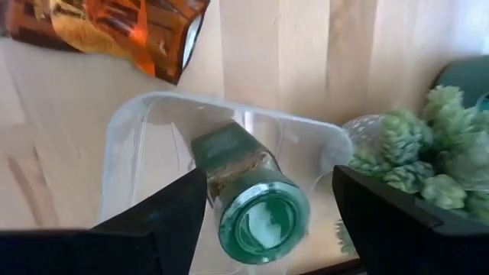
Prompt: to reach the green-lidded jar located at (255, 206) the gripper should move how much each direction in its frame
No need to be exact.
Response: 1 cm to the left / 1 cm down / 0 cm back

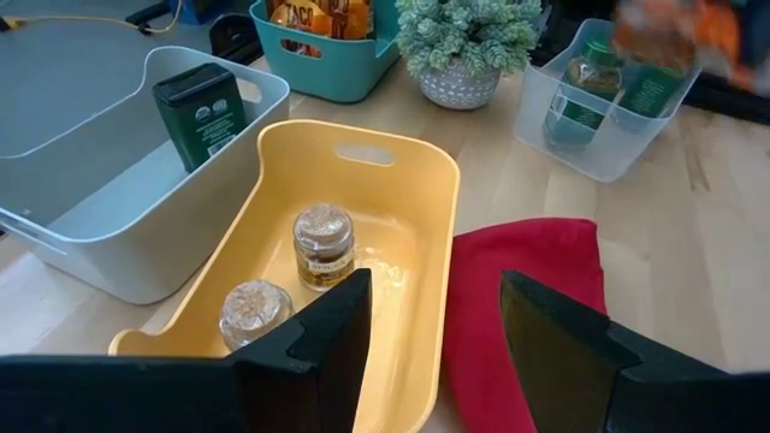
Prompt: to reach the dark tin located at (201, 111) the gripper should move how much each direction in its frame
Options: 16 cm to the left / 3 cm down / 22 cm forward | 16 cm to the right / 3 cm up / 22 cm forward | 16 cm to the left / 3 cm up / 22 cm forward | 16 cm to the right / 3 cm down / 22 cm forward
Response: 16 cm to the left / 3 cm up / 22 cm forward

